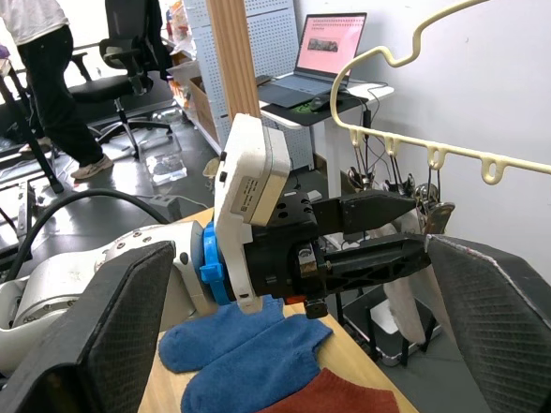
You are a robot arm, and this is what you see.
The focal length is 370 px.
From the viewpoint of this photo, the spot at column 2, row 350 is 0.192 m away.
In the depth comparison of the spot at column 268, row 287 and the spot at column 325, row 339, the closer one is the spot at column 268, row 287.
When the spot at column 2, row 287 and the spot at column 84, row 311 are compared by distance to the camera, the closer is the spot at column 84, row 311.
In the depth comparison of the spot at column 2, row 360 and the spot at column 225, row 332, the closer one is the spot at column 2, row 360.
The spot at column 2, row 287 and the spot at column 268, row 287 are 0.159 m apart.
